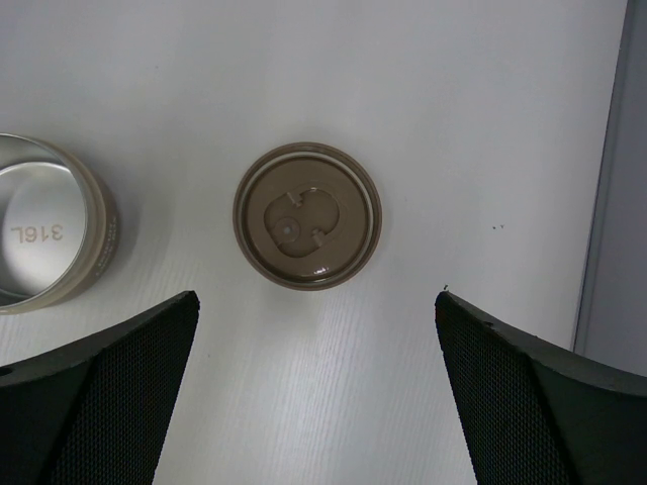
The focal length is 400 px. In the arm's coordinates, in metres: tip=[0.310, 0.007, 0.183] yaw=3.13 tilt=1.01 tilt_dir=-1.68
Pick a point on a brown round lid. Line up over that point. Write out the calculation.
Brown round lid: at (306, 206)
Going straight down, the gripper lands at: (282, 298)
Offset right in the image ≈ 0.018 m
Offset up in the image ≈ 0.074 m
Image right, in the arm's axes = (cos(yaw), sin(yaw)) = (cos(3.13), sin(3.13)) = (-1.000, 0.012)
Image up, in the arm's axes = (-sin(yaw), cos(yaw)) = (-0.012, -1.000)
Move = offset right × image right + offset up × image up = 0.018 × (-1.000, 0.012) + 0.074 × (-0.012, -1.000) = (-0.019, -0.074) m
New position = tip + move = (0.310, 0.007) + (-0.019, -0.074) = (0.291, -0.067) m
Length of the move = √((-0.019)² + (-0.074)²) = 0.076 m
Lined up already (within 0.02 m)? 0.076 ≥ 0.02, so no
